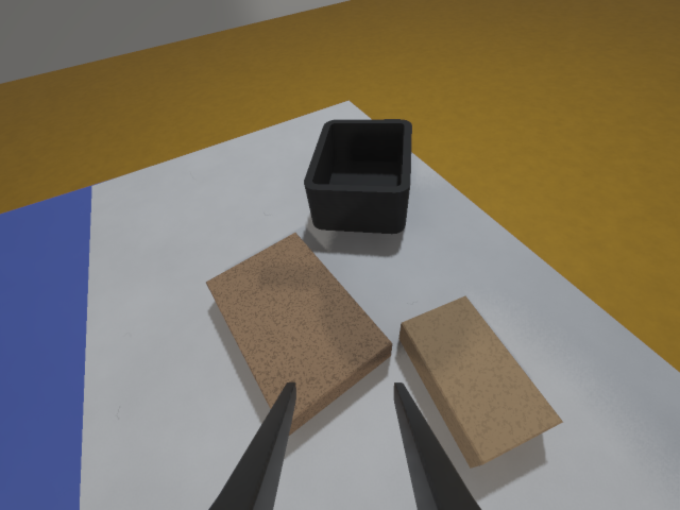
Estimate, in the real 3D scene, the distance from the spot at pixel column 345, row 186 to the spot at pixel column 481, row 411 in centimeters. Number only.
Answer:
16
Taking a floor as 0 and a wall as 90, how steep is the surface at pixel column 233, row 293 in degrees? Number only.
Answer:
0
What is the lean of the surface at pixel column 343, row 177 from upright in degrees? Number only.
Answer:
90
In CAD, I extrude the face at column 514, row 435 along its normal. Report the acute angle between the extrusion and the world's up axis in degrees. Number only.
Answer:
0
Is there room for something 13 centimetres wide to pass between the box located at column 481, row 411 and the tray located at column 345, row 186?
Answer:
No
